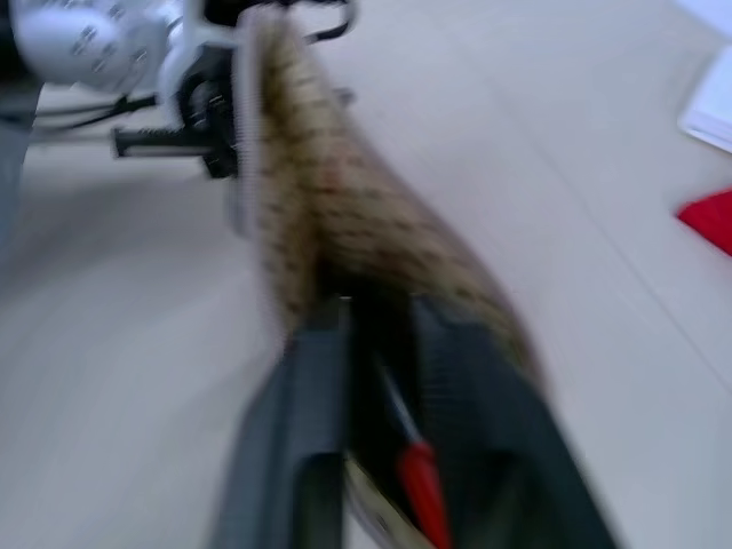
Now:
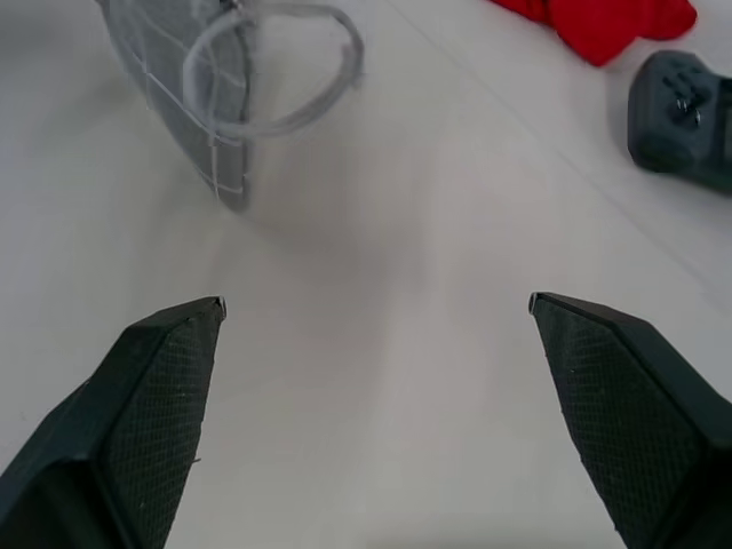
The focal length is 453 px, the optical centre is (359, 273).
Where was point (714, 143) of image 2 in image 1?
out of view
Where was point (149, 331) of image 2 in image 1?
on the gripper
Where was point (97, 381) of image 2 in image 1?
on the gripper
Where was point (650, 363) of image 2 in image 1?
on the gripper
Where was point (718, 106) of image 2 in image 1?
out of view
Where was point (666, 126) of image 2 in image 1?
out of view
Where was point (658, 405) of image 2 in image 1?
on the gripper
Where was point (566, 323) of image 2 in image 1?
on the gripper
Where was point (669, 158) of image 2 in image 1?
out of view
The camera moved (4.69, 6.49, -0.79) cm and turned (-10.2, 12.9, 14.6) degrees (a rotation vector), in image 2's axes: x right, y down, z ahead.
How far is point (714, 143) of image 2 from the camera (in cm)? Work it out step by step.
In image 1: out of view, so can't triangulate
Estimated depth ≈ 30.1 cm
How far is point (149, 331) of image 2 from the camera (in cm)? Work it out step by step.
In image 1: it moves with the camera, so can't triangulate
Estimated depth ≈ 7.4 cm
